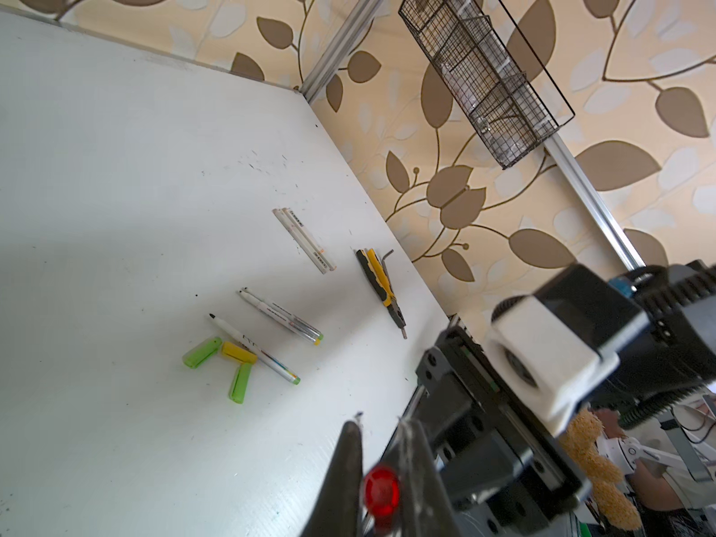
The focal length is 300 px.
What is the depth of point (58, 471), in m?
0.225
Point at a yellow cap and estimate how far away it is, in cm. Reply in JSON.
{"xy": [238, 352], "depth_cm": 35.4}
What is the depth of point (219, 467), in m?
0.296
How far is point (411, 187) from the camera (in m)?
0.822
